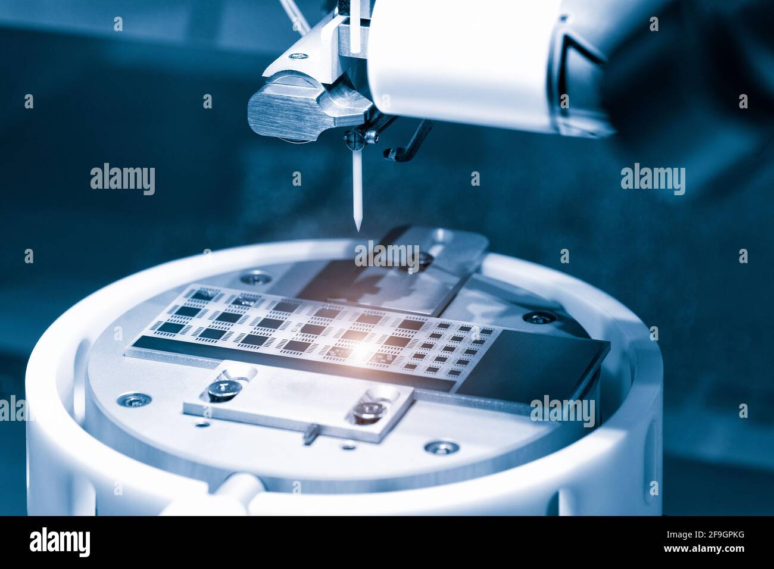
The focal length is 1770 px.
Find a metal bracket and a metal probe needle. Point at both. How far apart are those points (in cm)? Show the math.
Metal bracket: at (412, 143), depth ≈ 52.1 cm
Metal probe needle: at (358, 188), depth ≈ 52.2 cm
Difference across the image ≈ 2.1 cm
Depth difference = 52.2 − 52.1 = 0.1 cm
Straight-line distance = √(difference across the image² + depth difference²) = √(2.1² + 0.1²) = 2.1 cm
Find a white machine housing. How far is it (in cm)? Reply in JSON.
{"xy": [509, 491], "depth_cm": 47.6}
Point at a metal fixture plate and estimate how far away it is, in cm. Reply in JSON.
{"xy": [287, 447], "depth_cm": 49.4}
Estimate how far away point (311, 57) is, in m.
0.49
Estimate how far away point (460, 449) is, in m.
0.49
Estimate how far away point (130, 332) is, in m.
0.56
